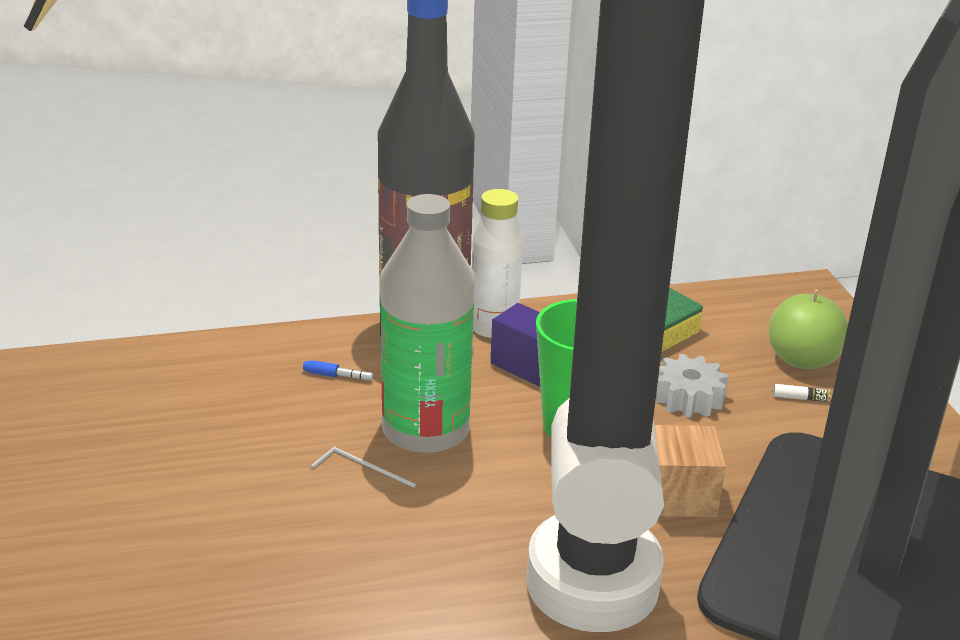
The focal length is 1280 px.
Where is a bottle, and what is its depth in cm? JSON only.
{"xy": [426, 333], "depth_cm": 90.7}
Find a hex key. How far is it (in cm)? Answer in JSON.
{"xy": [364, 463], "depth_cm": 94.8}
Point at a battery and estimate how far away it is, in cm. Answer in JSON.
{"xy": [801, 393], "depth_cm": 103.1}
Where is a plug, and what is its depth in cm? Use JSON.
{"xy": [334, 370], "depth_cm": 103.6}
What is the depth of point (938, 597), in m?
0.84
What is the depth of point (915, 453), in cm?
79.2
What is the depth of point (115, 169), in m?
3.02
